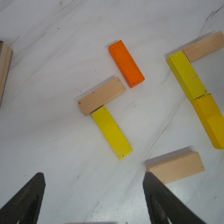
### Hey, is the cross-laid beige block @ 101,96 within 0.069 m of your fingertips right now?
no

